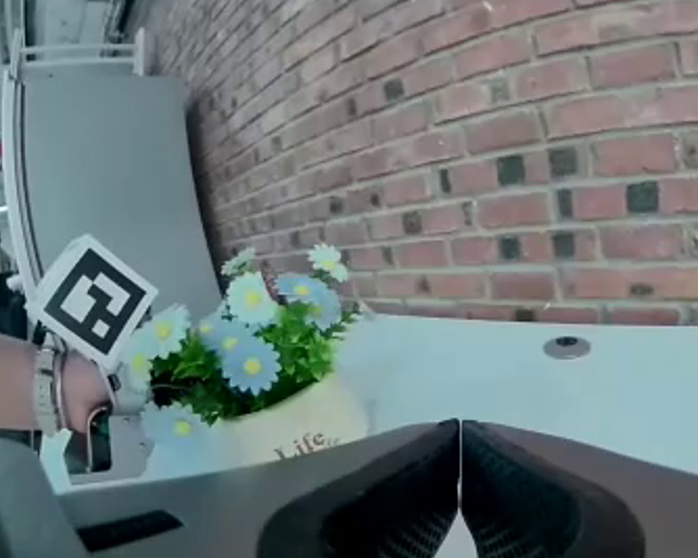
Q1. Does the camera see the spot at pixel (x=398, y=53) at a greater distance than the spot at pixel (x=274, y=187)?
A1. no

Q2. Which one is more in the foreground, the spot at pixel (x=299, y=170) or the spot at pixel (x=615, y=228)?
A2. the spot at pixel (x=615, y=228)

Q3. the depth at the spot at pixel (x=673, y=182)? No need to be exact.
A3. approx. 24 cm

Q4. Estimate the distance that separates the spot at pixel (x=673, y=182) and the spot at pixel (x=657, y=126). No need to be exact.
A4. approx. 8 cm

Q5. The spot at pixel (x=500, y=370) — depth? No need to be exact.
A5. approx. 33 cm

